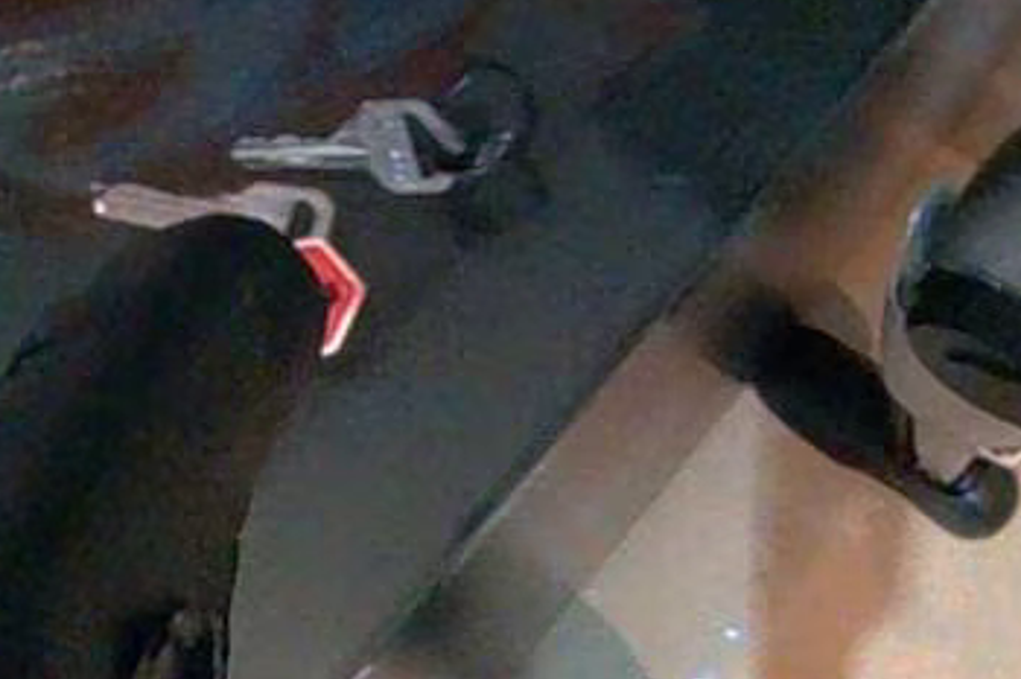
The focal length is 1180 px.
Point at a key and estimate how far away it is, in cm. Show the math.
Pixel: (371, 144)
Endpoints: (234, 147), (465, 147)
Size in the image = 465 − 234 = 231 px
True size ≈ 4.6 cm
Distance = focal length × true size ÷ size in the image = 1180 × 4.6 ÷ 231 = 23.5 cm
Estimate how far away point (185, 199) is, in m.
0.224
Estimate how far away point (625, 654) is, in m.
0.698
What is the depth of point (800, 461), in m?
0.729
